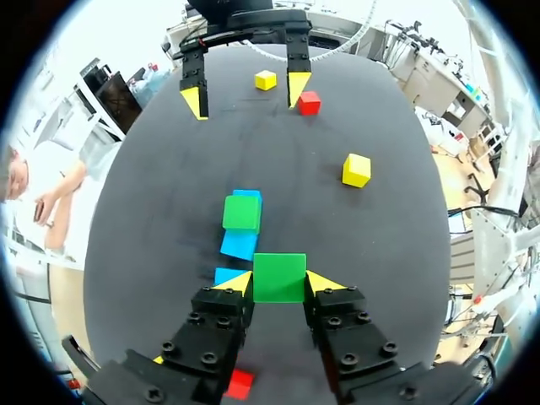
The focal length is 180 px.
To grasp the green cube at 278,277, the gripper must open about 31 mm.
